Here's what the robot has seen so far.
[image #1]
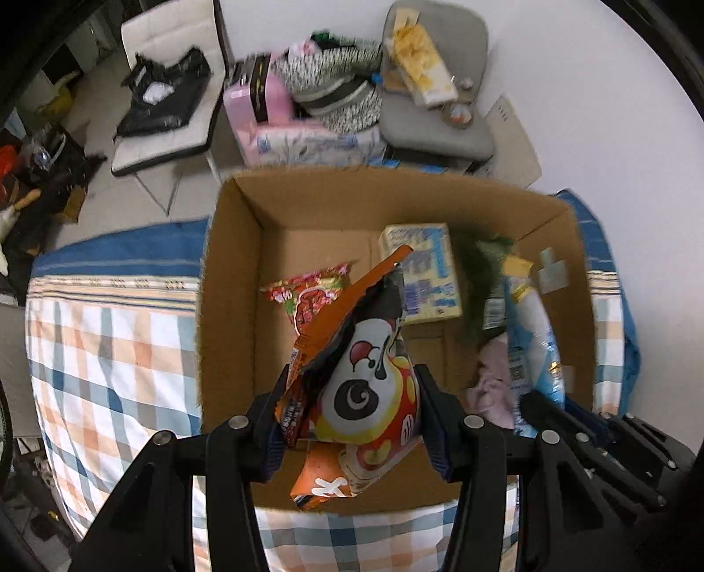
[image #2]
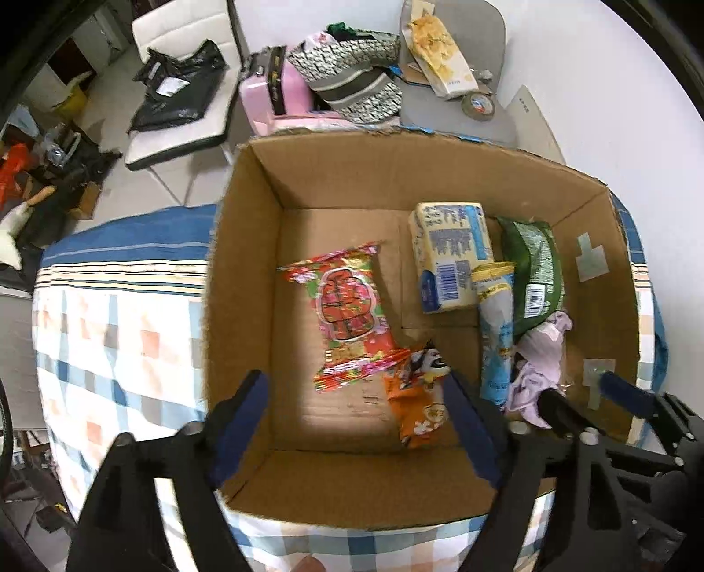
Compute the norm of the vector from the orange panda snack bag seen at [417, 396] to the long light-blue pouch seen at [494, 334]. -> About 78 millimetres.
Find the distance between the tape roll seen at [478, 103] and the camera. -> About 607 millimetres.
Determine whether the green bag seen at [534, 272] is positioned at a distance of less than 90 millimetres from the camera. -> No.
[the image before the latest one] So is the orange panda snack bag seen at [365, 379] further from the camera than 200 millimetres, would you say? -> No.
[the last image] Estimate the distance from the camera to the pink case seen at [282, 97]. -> About 658 millimetres.
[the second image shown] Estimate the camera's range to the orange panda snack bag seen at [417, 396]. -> About 191 millimetres.
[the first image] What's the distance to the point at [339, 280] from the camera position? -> About 259 millimetres.
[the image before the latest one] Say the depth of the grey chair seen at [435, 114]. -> About 701 millimetres.
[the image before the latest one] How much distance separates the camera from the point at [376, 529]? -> About 242 millimetres.
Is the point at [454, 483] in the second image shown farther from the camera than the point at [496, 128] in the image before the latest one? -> No.
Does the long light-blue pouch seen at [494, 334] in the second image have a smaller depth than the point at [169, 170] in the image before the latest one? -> Yes.
